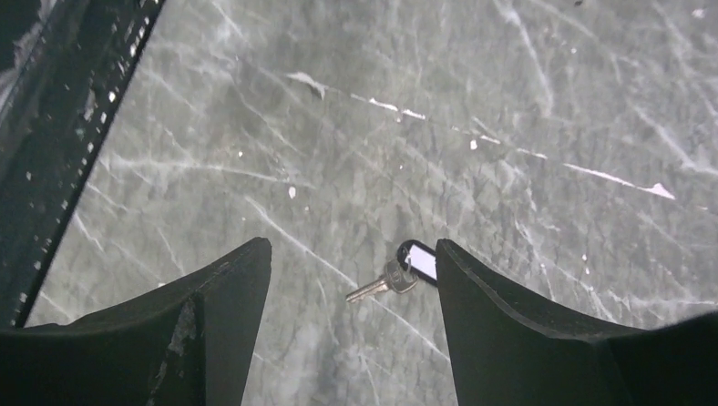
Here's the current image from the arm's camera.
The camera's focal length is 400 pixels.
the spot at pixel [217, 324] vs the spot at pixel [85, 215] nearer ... The spot at pixel [217, 324].
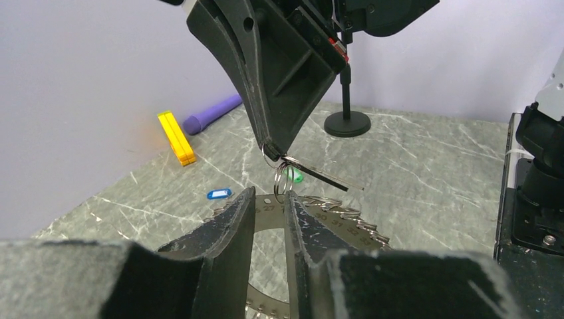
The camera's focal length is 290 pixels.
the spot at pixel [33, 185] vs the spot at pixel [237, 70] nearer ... The spot at pixel [237, 70].
